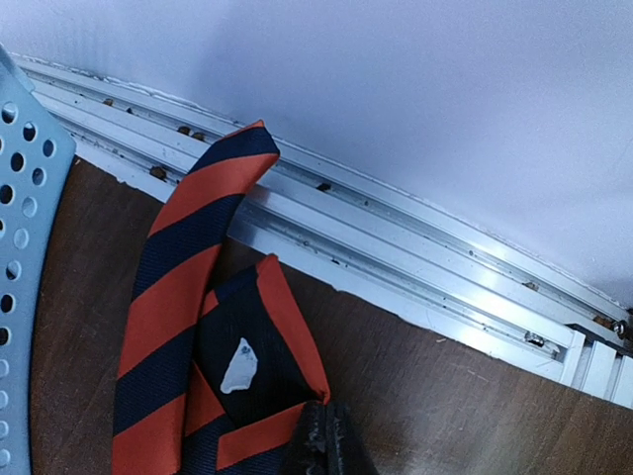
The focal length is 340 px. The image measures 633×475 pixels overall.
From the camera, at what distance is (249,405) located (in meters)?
0.11

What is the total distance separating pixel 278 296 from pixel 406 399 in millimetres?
62

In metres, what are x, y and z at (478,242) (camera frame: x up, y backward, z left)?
(-0.005, -0.179, -0.090)

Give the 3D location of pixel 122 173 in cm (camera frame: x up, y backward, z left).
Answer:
(3.3, -15.6, 10.6)

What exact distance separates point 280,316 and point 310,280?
0.72 inches

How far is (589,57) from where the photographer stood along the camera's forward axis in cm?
6.5

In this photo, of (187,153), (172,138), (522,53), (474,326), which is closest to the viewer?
(522,53)

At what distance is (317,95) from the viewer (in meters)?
0.14

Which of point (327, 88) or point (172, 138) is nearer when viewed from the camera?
point (327, 88)

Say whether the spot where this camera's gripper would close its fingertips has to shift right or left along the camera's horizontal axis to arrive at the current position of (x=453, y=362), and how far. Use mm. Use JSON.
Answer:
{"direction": "right", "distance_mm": 49}

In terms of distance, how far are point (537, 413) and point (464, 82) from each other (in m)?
0.14

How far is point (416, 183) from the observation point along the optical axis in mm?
175

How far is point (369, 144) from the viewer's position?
0.535ft

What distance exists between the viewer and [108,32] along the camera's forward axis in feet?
0.51

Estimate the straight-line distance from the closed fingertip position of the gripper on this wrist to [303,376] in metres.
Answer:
0.02

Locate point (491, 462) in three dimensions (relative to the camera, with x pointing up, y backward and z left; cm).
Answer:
(-9.3, -10.4, -7.0)

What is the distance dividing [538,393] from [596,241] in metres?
0.08

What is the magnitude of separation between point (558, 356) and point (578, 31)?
151mm

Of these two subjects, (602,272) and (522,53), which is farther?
(602,272)

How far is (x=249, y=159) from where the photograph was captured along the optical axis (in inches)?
5.16

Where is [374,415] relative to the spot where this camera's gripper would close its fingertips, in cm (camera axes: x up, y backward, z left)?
(-1.2, -1.9, -1.8)

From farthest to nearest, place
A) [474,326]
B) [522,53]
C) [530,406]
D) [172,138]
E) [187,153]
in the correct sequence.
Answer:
[172,138], [187,153], [474,326], [530,406], [522,53]

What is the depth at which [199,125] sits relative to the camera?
0.659 ft

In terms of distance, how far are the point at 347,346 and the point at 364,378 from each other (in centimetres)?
1.4

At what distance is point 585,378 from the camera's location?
128mm

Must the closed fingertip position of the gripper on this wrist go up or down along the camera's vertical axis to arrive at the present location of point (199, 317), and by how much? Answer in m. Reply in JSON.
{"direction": "up", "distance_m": 0.024}

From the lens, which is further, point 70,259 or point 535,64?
point 70,259
